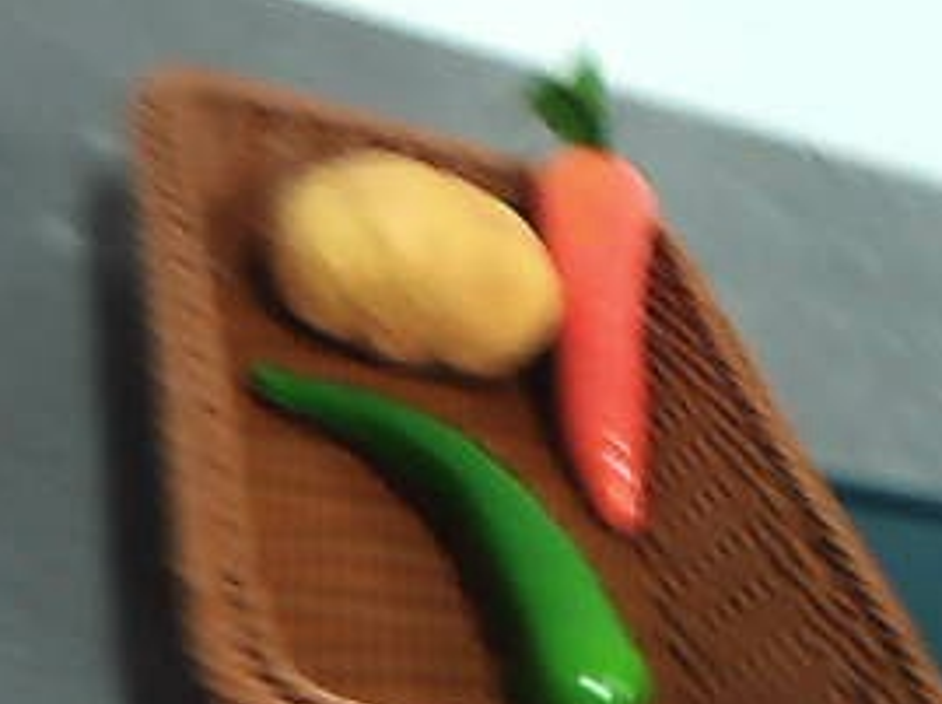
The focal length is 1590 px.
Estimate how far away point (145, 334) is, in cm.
48.8
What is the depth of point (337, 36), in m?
0.75
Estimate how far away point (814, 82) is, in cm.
90.6
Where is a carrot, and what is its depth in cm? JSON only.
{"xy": [600, 327], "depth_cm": 50.9}
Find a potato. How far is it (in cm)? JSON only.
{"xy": [407, 264], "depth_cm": 47.8}
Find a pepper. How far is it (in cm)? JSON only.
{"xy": [474, 537], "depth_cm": 42.5}
